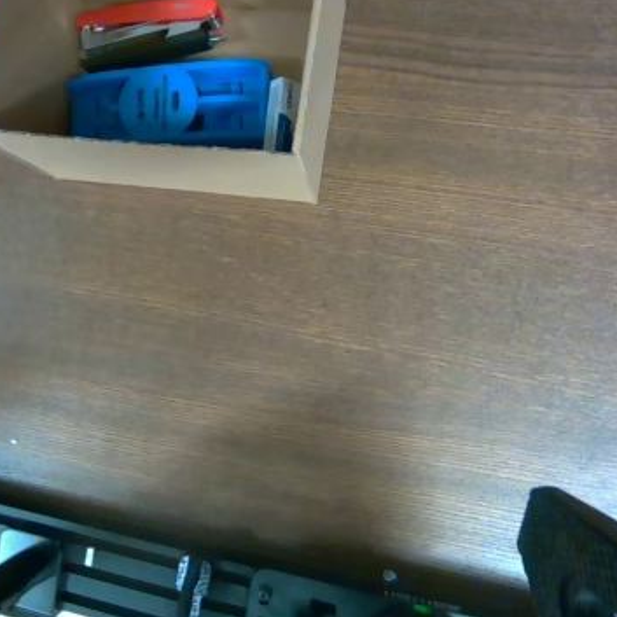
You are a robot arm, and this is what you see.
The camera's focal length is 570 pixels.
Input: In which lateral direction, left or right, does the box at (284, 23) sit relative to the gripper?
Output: right
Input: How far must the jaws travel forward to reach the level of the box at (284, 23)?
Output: approximately 14.1 in
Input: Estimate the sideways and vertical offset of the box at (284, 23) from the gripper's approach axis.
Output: right: 0.7 in; up: 3.3 in
